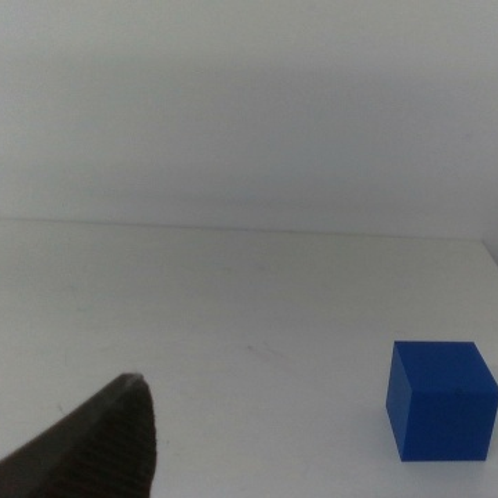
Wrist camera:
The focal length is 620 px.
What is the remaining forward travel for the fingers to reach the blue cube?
18.7 centimetres
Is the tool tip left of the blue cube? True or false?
true
